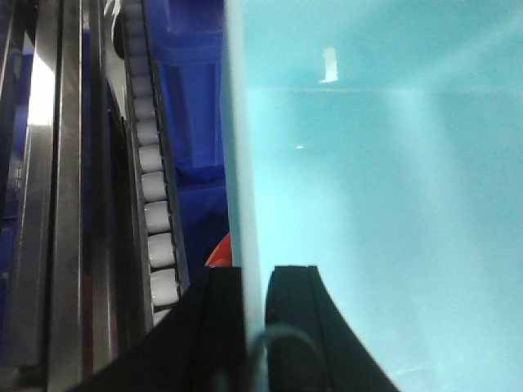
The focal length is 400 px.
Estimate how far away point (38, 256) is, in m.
0.33
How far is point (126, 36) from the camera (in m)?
0.54
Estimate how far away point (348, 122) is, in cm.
23.7
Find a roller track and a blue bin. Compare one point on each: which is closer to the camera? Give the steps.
Roller track: at (151, 179), depth: about 41.0 cm
Blue bin: at (385, 189), depth: about 22.3 cm
Depths: 22.3 < 41.0
Closer to the camera: blue bin
